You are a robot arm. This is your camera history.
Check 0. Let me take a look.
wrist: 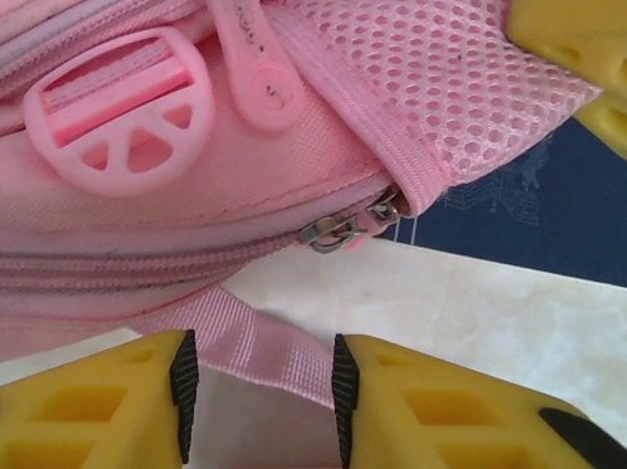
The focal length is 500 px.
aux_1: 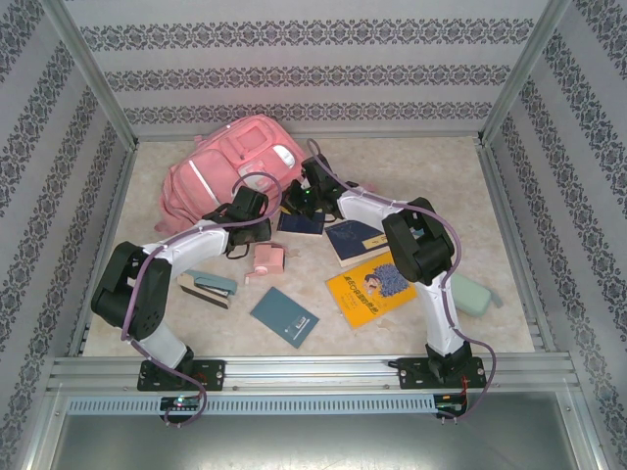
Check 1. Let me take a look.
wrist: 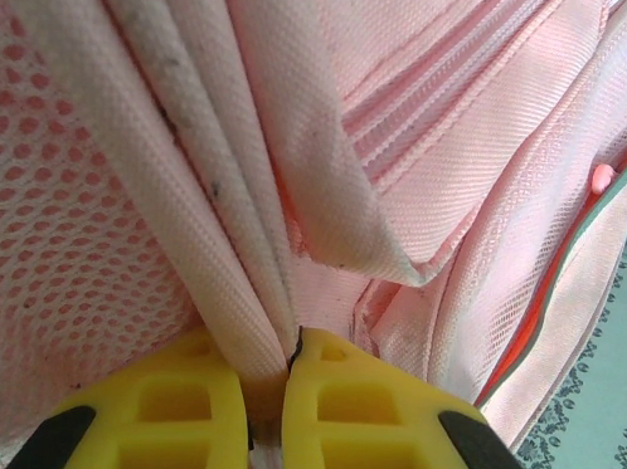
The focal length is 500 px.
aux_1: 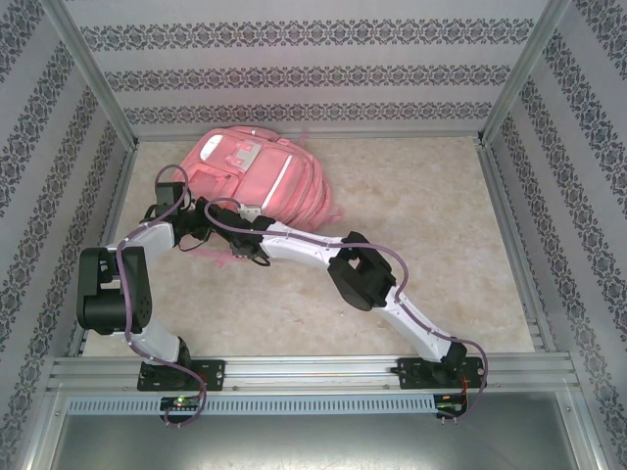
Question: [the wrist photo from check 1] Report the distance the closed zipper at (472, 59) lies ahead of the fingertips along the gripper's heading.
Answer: 7 centimeters

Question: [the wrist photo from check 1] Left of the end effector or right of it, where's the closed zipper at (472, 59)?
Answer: Right

